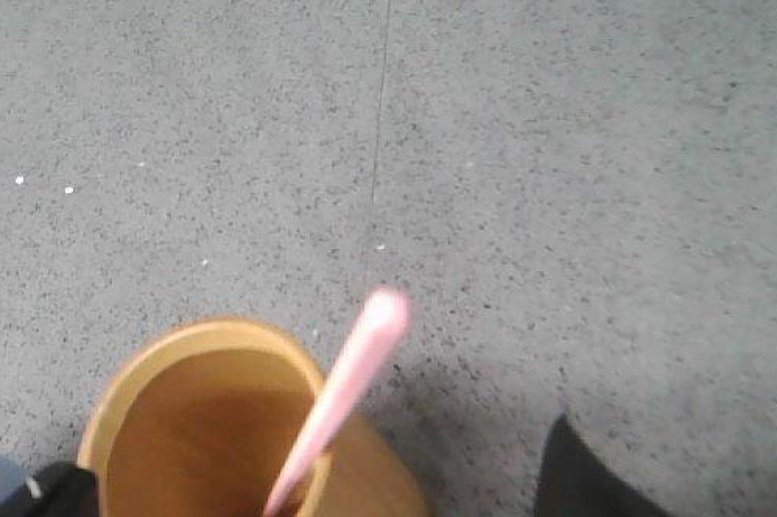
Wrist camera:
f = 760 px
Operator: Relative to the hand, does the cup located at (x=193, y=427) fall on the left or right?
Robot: left
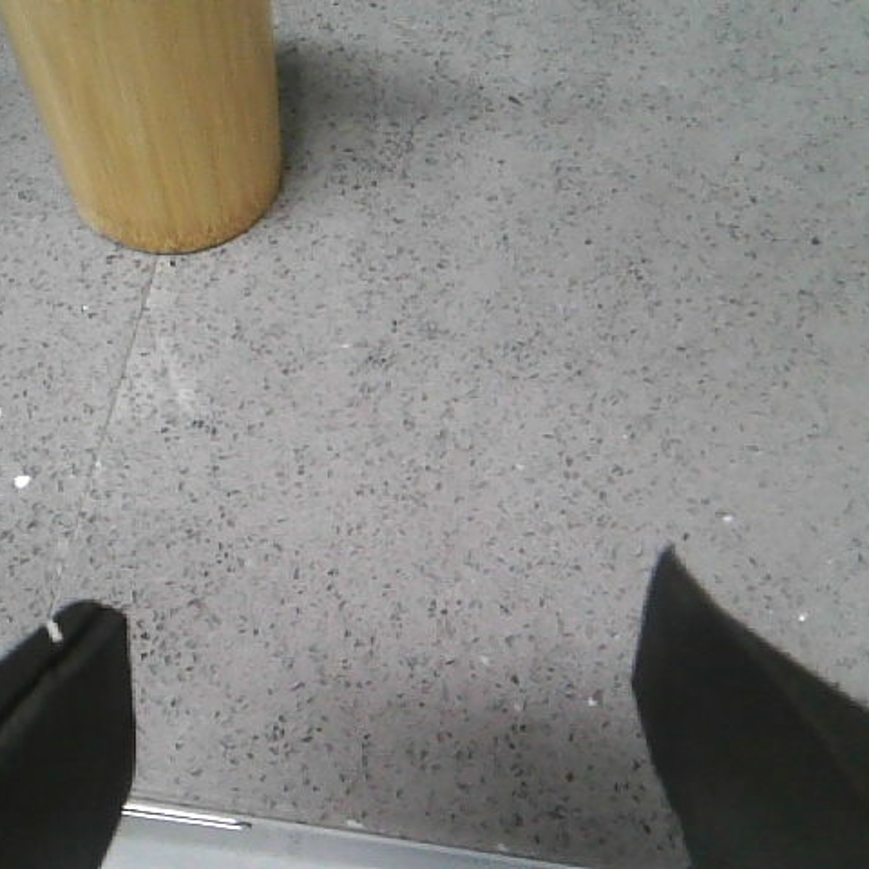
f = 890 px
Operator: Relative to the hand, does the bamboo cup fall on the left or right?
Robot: left
